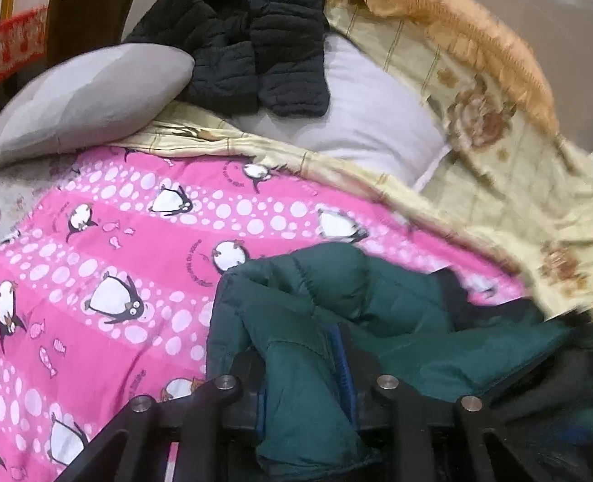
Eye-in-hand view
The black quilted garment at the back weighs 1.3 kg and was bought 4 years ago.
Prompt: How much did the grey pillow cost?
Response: Can't tell from the photo.

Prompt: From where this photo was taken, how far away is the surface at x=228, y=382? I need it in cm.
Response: about 7.7 centimetres

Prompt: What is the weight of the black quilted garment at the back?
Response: 1.3 kg

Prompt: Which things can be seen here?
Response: Green padded garment, penguin-print cover, pillows, black quilted garment, floral fabric, black gripper.

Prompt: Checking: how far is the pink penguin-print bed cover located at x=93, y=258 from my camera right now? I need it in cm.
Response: about 21.5 centimetres

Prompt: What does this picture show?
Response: A black gripper holds a dark-green padded garment over a pink penguin-print cover, with pillows and other fabrics behind it.

